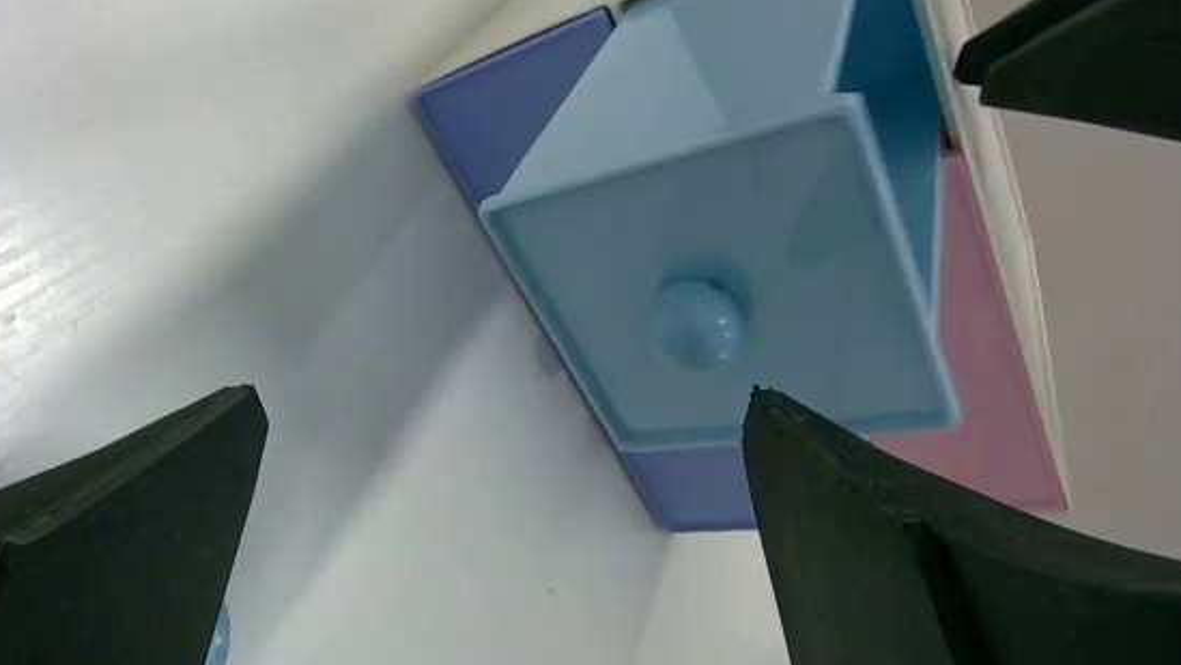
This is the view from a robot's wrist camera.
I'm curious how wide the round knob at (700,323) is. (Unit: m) Looks like 0.018 m.
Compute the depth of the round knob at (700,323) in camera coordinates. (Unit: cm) About 16.4 cm from the camera.
